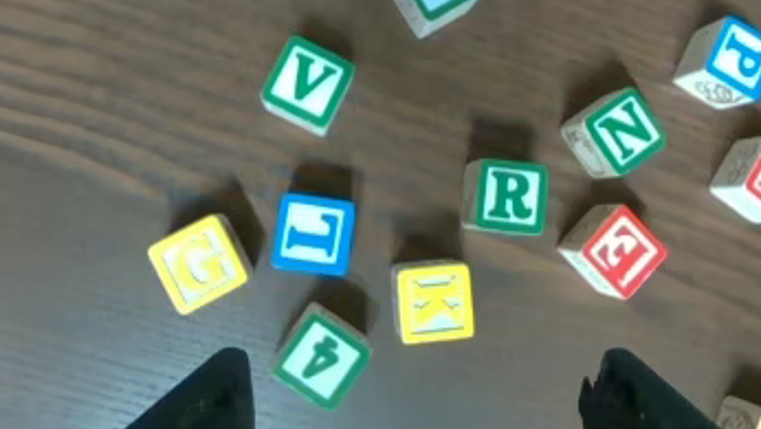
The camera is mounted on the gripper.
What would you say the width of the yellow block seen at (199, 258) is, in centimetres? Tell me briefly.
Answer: My estimate is 3.0cm.
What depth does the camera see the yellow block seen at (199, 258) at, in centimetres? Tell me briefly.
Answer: It's about 28.2cm away.
